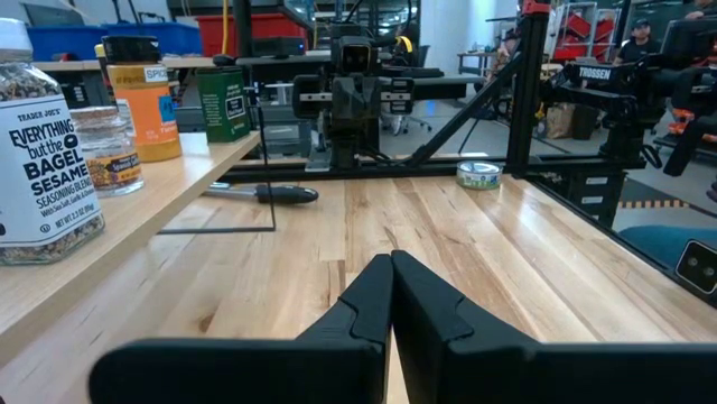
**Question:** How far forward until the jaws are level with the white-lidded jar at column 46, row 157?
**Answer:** 6.8 cm.

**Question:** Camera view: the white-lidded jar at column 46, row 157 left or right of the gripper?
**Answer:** Left.

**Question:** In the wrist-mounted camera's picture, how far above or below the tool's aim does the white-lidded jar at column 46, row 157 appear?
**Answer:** Up 1.9 cm.

